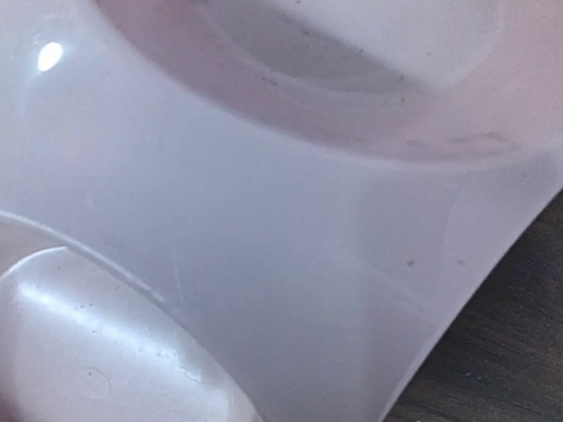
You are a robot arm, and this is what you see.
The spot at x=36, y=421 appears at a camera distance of 4.3 inches.
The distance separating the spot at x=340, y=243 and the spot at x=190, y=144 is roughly 1.1 inches.
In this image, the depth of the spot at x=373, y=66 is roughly 4.1 inches.
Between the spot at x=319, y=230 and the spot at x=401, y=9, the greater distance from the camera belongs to the spot at x=401, y=9.
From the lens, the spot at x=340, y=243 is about 2.5 inches away.
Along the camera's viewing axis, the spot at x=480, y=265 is 2.5 inches out.
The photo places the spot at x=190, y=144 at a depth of 2.4 inches.
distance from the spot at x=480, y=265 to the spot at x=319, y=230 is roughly 1.2 inches
